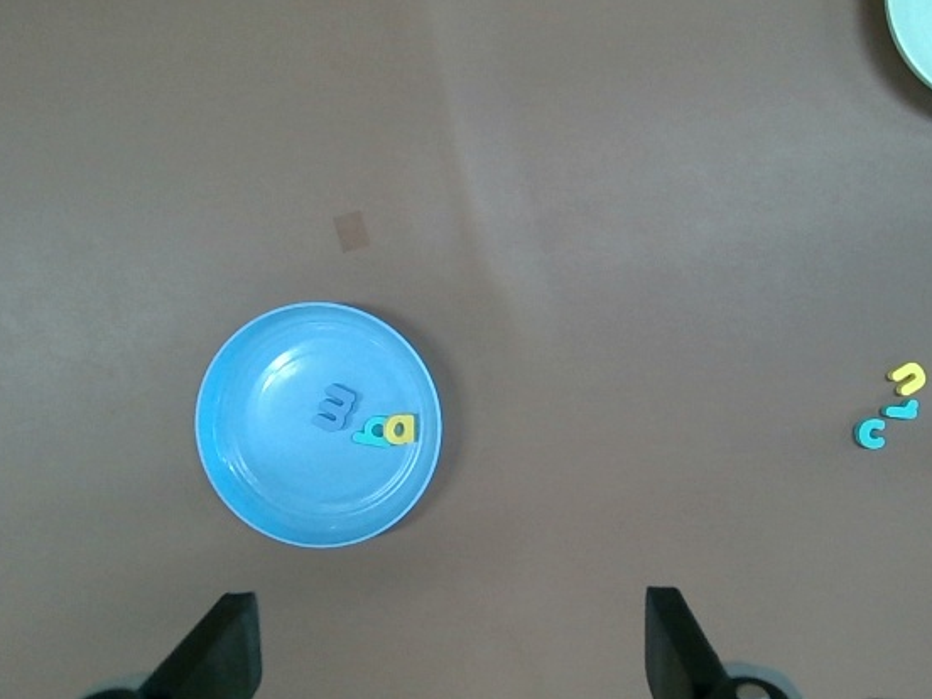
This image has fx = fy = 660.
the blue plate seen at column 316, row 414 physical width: 19.7cm
